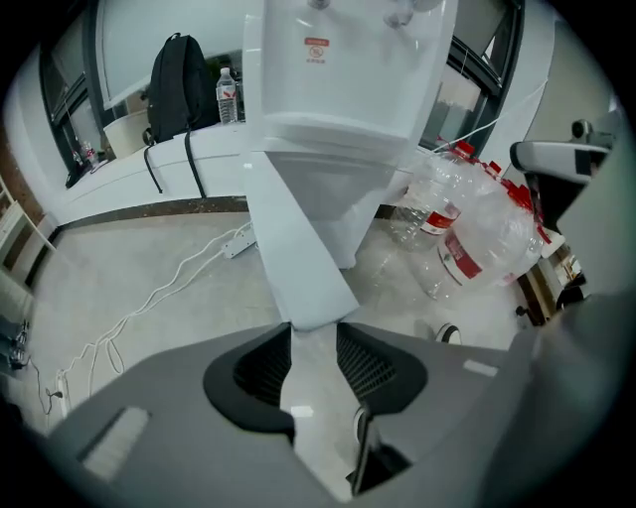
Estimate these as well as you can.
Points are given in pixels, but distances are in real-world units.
The vector from pixel (366,168) to pixel (443,167) has a length of 396 millimetres.
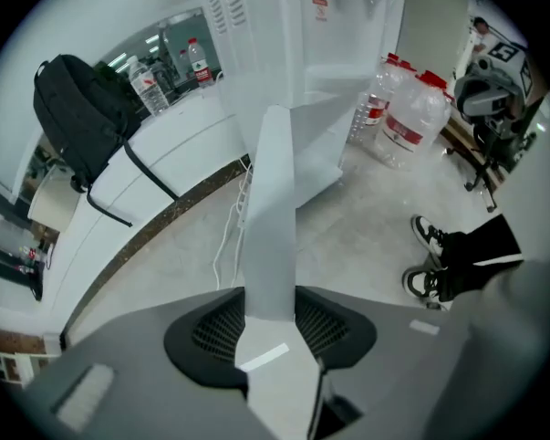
The vector from pixel (352,189) to pixel (243,154) has a length of 518 millimetres.
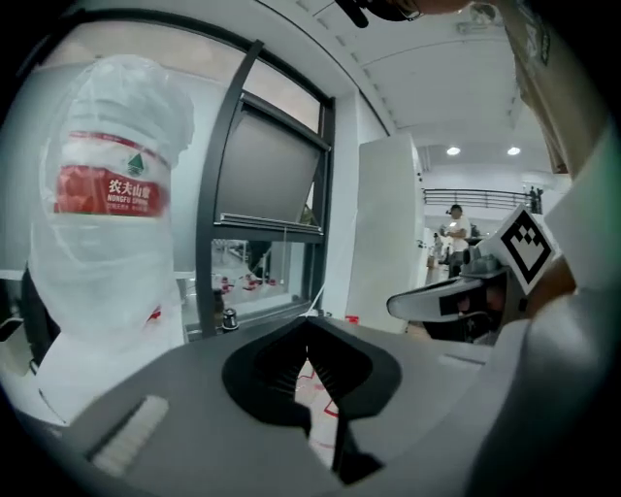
The vector from pixel (245,314) to pixel (320,255) has a length of 782 millimetres.
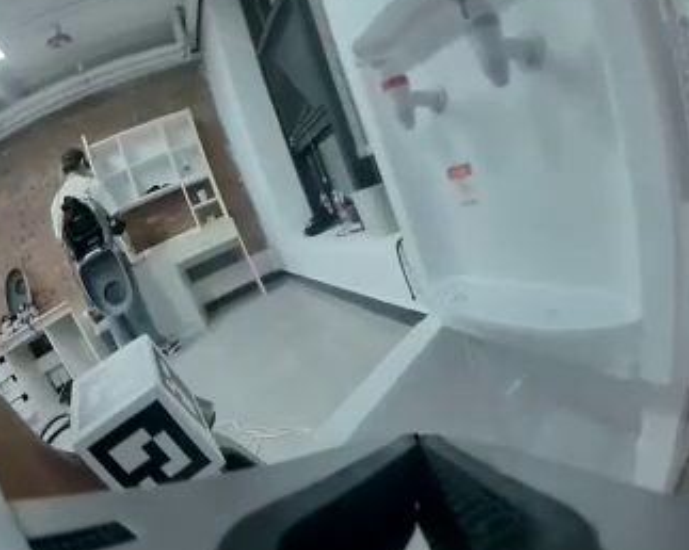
The vector from pixel (308,273) to the dispenser at (527,73) has a length of 2373 millimetres.
